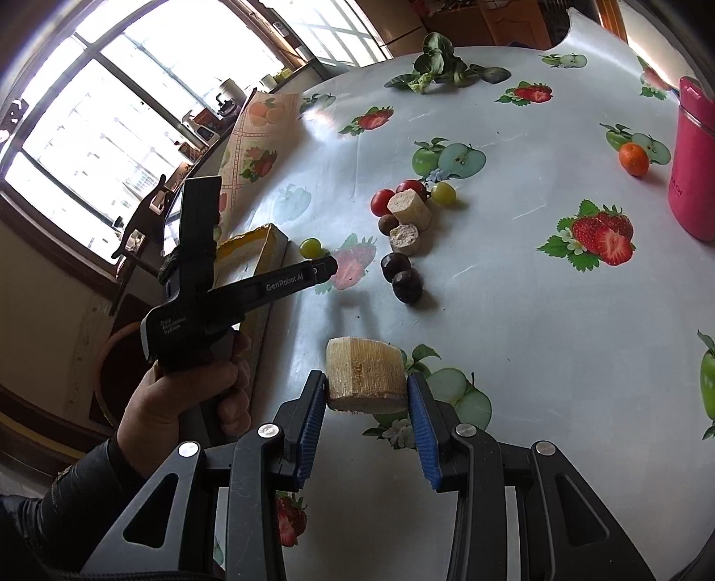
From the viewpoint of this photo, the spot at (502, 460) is six centimetres away.
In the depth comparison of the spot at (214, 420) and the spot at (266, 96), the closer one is the spot at (214, 420).
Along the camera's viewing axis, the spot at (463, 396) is seventeen centimetres out.
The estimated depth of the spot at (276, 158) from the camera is forty-seven centimetres.
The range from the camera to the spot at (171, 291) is thirteen centimetres.
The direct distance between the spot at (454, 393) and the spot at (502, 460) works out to eleven centimetres.
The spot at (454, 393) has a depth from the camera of seventeen centimetres.
